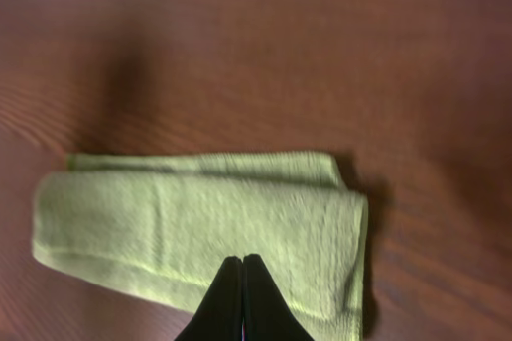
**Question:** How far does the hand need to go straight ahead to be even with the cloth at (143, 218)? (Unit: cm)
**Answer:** About 15.4 centimeters along the axis.

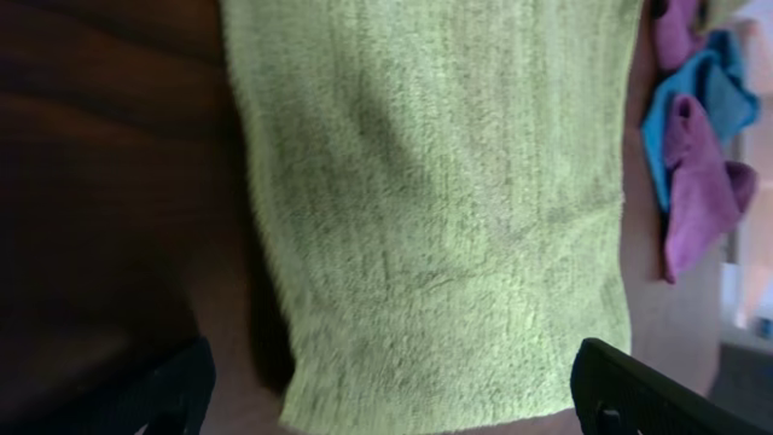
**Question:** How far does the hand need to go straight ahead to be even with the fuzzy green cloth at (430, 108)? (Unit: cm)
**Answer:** About 8.9 centimeters along the axis.

